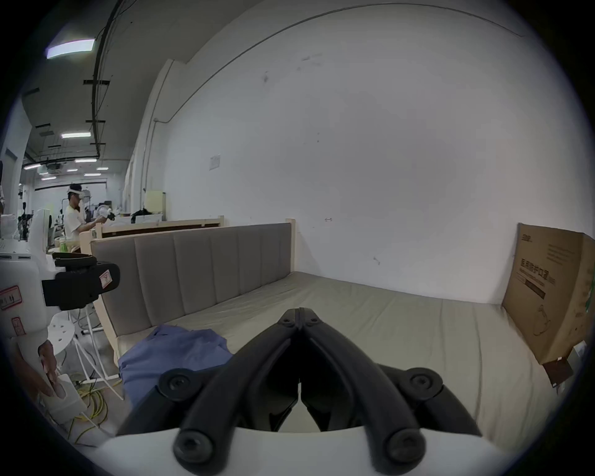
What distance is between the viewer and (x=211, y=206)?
6.068ft

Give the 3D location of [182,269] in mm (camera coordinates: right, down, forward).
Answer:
(-455, 124, 596)

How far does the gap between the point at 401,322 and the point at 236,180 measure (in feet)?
5.482

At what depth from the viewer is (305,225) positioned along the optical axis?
4.013 ft

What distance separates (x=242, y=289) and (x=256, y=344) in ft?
2.874

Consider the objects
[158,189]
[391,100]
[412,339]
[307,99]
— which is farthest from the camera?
[158,189]

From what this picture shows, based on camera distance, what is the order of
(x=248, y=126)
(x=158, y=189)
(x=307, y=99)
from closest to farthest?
1. (x=307, y=99)
2. (x=248, y=126)
3. (x=158, y=189)

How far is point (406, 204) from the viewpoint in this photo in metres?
0.851

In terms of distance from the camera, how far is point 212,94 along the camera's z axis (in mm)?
1794

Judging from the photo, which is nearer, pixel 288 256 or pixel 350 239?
pixel 350 239

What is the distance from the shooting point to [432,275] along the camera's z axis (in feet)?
2.609

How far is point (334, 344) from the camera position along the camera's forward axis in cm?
7.0

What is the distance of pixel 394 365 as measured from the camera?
1.255 ft

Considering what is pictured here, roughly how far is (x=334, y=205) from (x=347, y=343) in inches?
42.26

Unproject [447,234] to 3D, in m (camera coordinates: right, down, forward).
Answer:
(0.820, -0.020, 0.734)

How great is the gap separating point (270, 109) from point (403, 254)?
1537mm

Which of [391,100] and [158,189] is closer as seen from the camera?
[391,100]

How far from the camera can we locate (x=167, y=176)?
2783 mm

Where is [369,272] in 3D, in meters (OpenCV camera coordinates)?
(0.442, 0.212, 1.011)

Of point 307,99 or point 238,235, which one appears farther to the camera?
point 307,99

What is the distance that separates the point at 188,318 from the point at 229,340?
0.233 m

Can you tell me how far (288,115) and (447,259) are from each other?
1.488 m

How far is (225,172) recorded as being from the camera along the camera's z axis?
1656 millimetres
